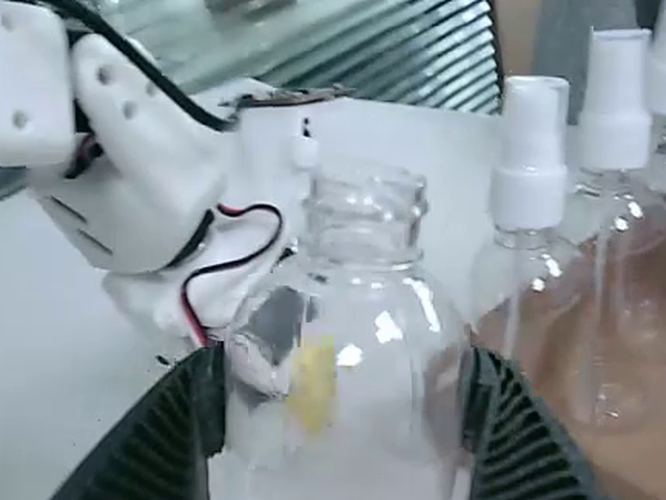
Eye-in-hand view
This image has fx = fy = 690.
Of the two, point <430, 244> and point <628, 105>, the farther is point <430, 244>.
In this photo, of point <154, 417> and point <22, 277>, the more distant one is point <22, 277>.
Looking through the camera, point <540, 125> is about 21.0 cm away.
By my estimate, point <612, 128> is 23.0 cm from the camera.
From the viewpoint of this photo, point <526, 162> is 21.4 cm away.
The actual distance between point <628, 105> and point <540, 125> is close to 3.9 cm.
